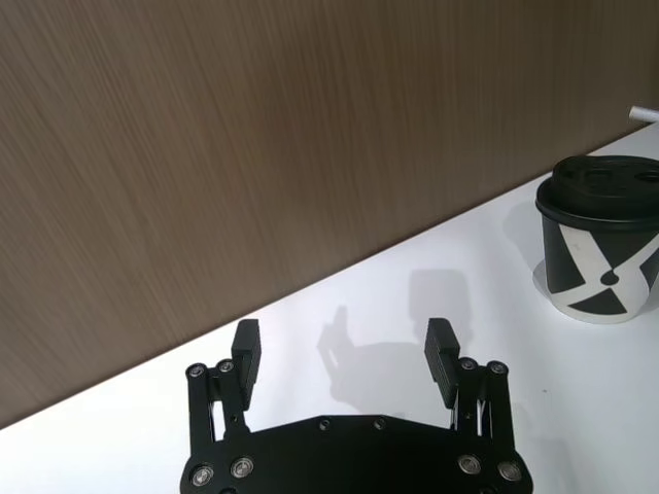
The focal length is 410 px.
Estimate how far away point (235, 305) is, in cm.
40.5
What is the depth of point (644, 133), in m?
0.58
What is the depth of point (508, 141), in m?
0.48
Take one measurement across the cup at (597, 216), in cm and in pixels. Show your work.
Real size ~ 12.1 cm
Edges: (597, 156), (597, 322)
Apparent size = 322 - 156 = 166 px
